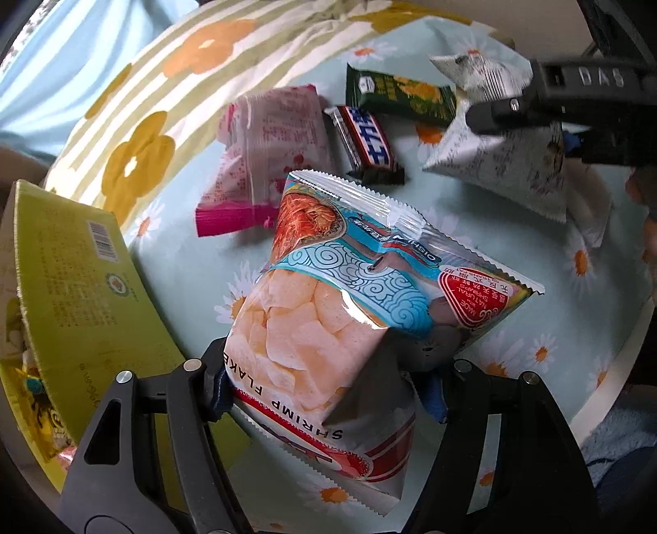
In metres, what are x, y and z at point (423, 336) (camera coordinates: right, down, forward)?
(0.025, 0.022, 0.059)

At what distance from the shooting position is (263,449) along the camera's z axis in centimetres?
14.6

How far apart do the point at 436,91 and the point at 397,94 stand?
0.141 ft

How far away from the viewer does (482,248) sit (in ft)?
0.50

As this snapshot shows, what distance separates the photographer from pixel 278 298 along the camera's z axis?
0.07 metres

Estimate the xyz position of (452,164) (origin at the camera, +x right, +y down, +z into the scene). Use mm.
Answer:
(71, -49, 126)

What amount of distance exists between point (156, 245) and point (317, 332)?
0.20 metres

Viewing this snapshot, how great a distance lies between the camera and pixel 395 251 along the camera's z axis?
7.4cm

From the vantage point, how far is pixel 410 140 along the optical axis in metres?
0.17

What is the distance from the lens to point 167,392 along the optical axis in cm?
5.7

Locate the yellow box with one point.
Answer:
(73, 296)

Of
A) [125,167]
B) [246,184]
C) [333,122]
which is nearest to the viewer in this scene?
[246,184]

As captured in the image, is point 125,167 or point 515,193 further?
point 125,167

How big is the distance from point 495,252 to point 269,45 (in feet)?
2.10

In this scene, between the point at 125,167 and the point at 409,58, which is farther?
the point at 125,167

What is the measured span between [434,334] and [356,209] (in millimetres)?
54

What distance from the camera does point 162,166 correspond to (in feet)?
1.39

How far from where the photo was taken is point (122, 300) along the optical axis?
0.13 m
